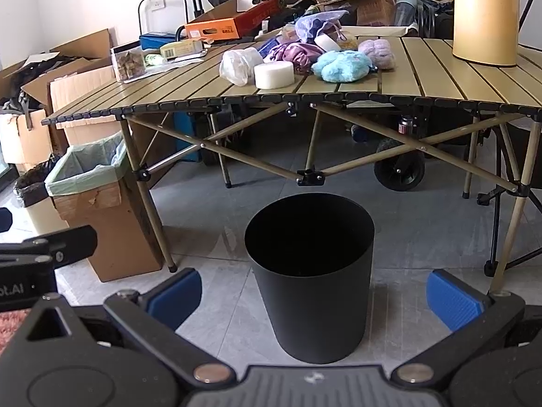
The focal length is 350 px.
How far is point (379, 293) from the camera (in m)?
0.767
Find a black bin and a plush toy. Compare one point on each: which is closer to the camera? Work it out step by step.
Black bin: at (310, 243), depth ≈ 69.5 cm
Plush toy: at (336, 67), depth ≈ 47.2 cm
Compare the depths: 47.2 < 69.5
Closer: plush toy
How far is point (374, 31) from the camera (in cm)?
89.8
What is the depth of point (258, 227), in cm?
60.3
